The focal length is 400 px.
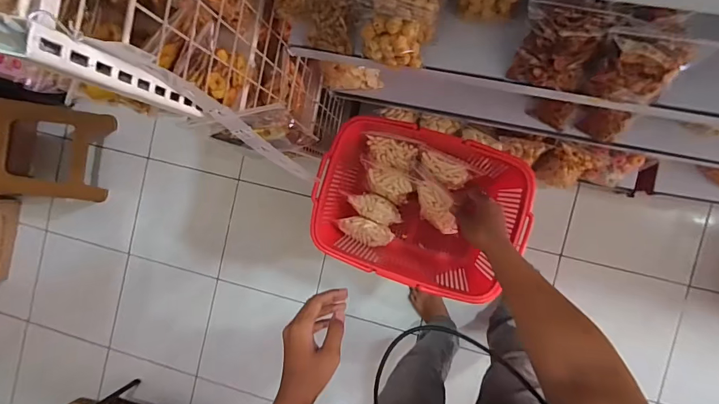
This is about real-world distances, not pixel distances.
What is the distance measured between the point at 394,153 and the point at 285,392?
21.50 inches

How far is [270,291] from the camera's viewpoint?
177.7 centimetres

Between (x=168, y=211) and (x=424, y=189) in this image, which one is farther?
(x=168, y=211)

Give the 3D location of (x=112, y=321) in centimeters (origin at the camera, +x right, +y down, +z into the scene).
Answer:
(-108.5, 52.6, 176.0)

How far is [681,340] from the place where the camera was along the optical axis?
140.1 cm

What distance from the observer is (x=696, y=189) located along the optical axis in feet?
4.063

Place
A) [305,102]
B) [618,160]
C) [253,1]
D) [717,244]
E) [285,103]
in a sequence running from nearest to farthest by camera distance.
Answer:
[253,1]
[285,103]
[305,102]
[618,160]
[717,244]

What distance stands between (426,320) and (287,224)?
2.404ft

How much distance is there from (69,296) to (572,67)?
2100 mm

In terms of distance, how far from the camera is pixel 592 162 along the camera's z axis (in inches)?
44.61

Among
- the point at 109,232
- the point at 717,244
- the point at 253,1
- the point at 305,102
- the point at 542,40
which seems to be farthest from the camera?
the point at 109,232

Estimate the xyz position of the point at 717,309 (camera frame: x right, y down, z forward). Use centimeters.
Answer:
(121.9, 36.5, 136.5)

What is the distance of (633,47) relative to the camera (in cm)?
49.6

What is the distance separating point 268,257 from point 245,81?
1218mm

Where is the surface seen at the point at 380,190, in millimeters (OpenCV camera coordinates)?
(48, -26, 933)

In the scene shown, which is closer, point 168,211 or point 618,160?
point 618,160

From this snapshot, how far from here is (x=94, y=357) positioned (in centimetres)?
177.0

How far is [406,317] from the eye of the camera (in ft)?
4.893

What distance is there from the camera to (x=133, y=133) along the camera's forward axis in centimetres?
170.5

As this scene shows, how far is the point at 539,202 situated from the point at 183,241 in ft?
4.993

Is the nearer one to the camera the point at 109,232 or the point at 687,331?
the point at 687,331

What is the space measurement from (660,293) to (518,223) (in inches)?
43.97

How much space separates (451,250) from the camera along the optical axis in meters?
0.979
